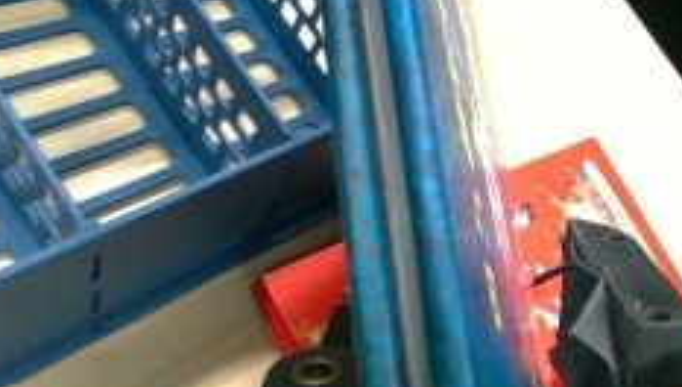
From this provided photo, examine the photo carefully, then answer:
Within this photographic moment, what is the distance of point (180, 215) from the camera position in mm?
240

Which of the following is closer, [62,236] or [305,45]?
[62,236]

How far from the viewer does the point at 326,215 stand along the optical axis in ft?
1.152

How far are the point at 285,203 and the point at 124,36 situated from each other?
0.122 m

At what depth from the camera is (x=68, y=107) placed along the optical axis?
333mm

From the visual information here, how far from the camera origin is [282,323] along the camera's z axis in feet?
0.929

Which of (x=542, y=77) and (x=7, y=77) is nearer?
(x=7, y=77)

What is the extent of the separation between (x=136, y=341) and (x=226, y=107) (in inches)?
4.33

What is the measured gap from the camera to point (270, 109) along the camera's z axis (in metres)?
0.265

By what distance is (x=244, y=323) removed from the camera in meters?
0.311

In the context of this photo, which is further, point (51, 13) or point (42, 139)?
point (51, 13)

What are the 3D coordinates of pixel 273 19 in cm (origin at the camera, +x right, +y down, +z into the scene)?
(-3.6, -10.0, 38.6)

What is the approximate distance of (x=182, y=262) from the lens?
0.289 meters

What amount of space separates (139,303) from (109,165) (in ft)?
0.239

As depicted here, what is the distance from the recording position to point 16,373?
0.270 m

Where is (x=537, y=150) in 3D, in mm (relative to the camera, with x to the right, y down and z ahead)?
(136, -30, 429)

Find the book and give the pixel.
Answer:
[414, 256]

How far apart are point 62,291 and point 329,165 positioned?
121 millimetres
